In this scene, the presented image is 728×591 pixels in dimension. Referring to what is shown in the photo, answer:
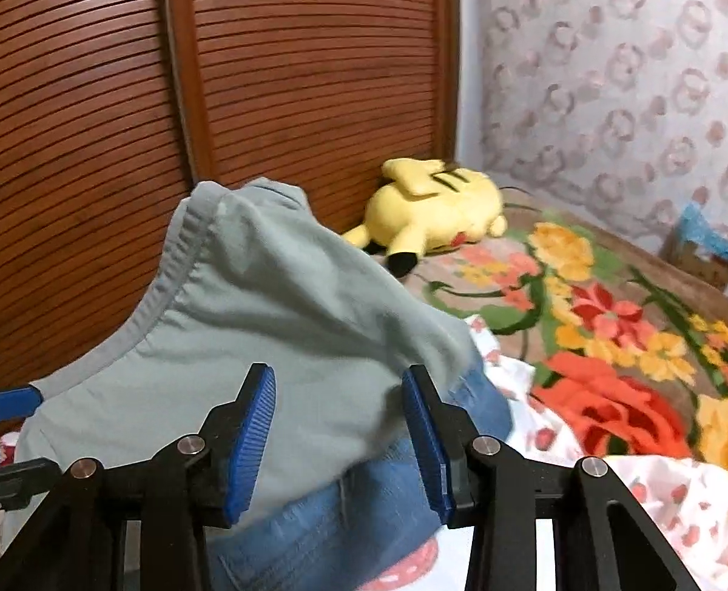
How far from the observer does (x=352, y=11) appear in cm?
65.5

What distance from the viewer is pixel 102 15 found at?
36.3 centimetres

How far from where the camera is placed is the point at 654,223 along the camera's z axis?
1380 mm

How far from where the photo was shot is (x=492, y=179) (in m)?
2.019

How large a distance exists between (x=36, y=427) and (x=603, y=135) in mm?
1976

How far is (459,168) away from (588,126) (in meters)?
1.049

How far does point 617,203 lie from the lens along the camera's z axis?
4.945ft

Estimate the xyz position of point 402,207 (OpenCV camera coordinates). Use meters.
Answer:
(0.088, -0.198, 0.857)

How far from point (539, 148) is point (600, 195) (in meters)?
0.394

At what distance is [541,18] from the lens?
1329mm

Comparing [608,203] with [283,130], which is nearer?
[283,130]

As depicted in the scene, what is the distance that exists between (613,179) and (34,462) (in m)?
1.990

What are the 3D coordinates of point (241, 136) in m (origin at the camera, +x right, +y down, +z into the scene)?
(-0.218, -0.287, 0.630)

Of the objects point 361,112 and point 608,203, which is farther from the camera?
point 608,203

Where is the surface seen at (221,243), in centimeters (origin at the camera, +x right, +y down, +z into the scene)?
(-6.3, -2.3, 16.3)

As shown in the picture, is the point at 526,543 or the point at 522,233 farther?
the point at 522,233

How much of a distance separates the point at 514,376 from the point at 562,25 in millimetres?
1675

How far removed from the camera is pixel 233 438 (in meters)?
0.087

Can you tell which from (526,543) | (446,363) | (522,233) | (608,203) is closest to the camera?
(526,543)

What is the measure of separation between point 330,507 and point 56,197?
610 millimetres

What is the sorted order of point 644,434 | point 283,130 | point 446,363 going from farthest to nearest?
1. point 283,130
2. point 644,434
3. point 446,363

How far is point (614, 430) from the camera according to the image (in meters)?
0.524

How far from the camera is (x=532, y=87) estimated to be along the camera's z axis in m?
1.573
